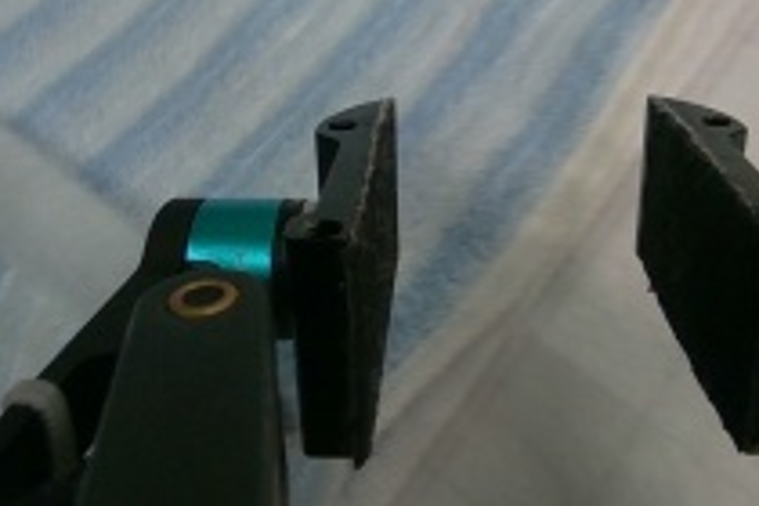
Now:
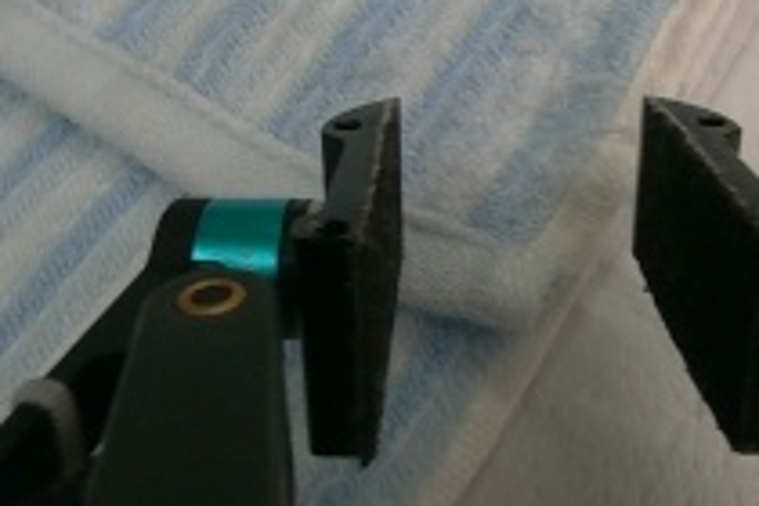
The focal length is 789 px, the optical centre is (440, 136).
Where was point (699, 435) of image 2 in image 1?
out of view
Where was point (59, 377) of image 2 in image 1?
on the gripper
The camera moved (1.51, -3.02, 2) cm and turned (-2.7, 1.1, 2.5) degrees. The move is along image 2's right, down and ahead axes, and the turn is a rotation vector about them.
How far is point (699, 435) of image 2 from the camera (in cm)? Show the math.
In image 1: out of view, so can't triangulate
Depth ≈ 10.6 cm
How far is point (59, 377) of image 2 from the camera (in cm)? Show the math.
In image 1: it moves with the camera, so can't triangulate
Depth ≈ 6.7 cm
